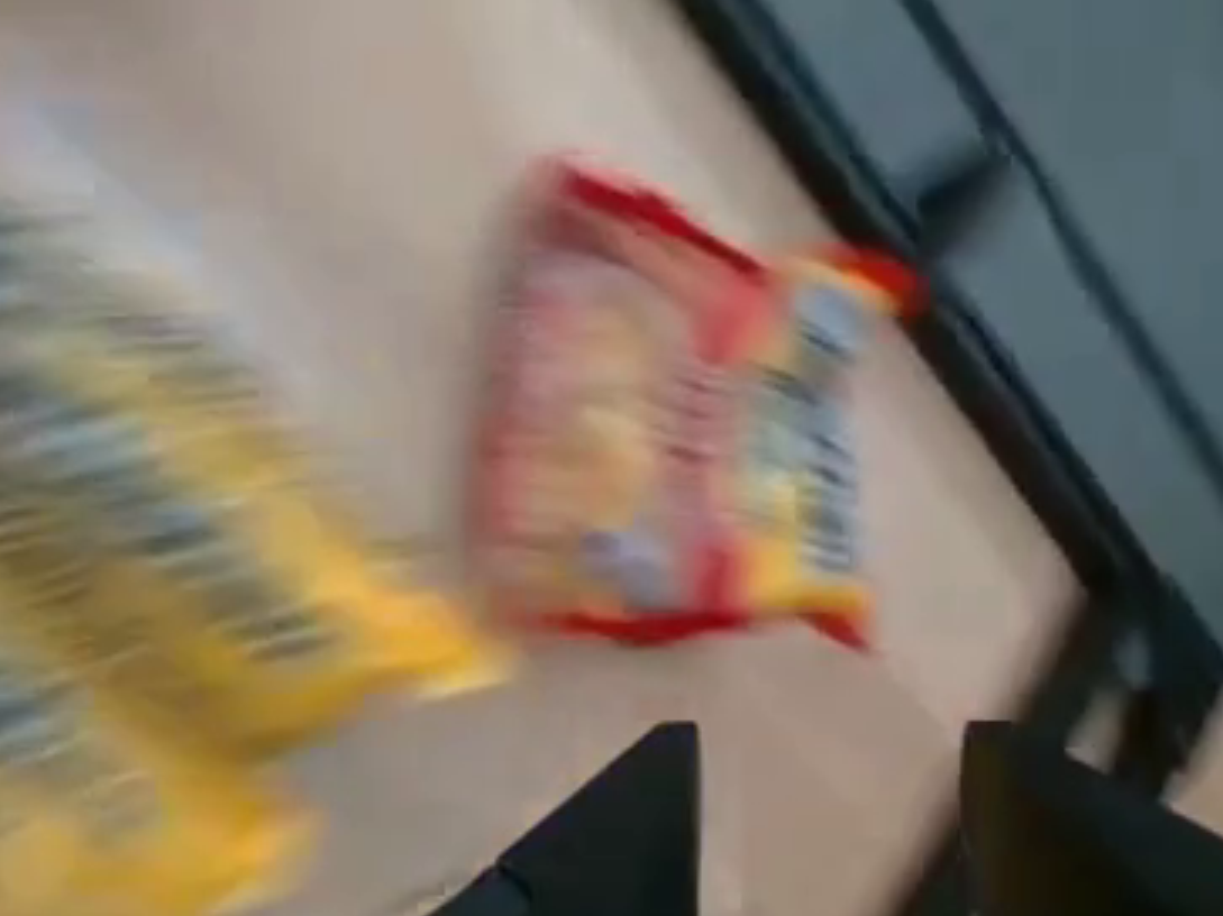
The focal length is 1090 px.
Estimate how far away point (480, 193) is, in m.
0.323
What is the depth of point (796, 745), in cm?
36.9
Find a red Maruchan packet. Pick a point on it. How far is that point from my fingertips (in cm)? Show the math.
Where the fingertips would meet: at (843, 787), depth: about 10.9 cm
Red Maruchan packet: at (662, 479), depth: about 30.1 cm
Forward = object depth - fingertip depth = 30.1 - 10.9 = 19.2 cm
Right of the fingertips: about -3.1 cm
Down from the fingertips: about -5.2 cm
Distance = sqrt(forward^2 + right^2 + down^2) = sqrt(19.2^2 + (-3.1)^2 + (-5.2)^2) = 20.1 cm
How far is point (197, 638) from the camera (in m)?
0.183
